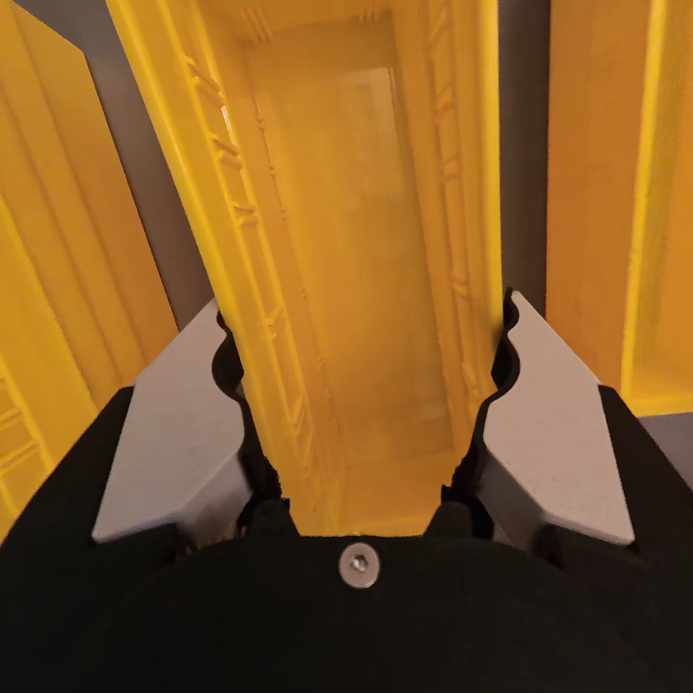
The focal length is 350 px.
<question>Give me the range from the camera to the spot at (x=56, y=487). Use cm. Format: JSON</question>
<answer>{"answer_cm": 7.1}</answer>
<question>Who's closer to the camera, the spot at (x=412, y=194) or the spot at (x=527, y=329)? Format: JSON</question>
<answer>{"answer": "spot at (x=527, y=329)"}</answer>
<question>How far apart, point to point, are the spot at (x=158, y=294) and the spot at (x=56, y=487)? Use cm. Format: JSON</question>
<answer>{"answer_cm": 20.3}</answer>
<question>Can you tell me which is farther away, the spot at (x=451, y=644) or the spot at (x=256, y=148)? Format: JSON</question>
<answer>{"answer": "spot at (x=256, y=148)"}</answer>
<question>please estimate depth for the spot at (x=535, y=23)
Use cm. Format: JSON</question>
<answer>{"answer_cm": 18.4}</answer>
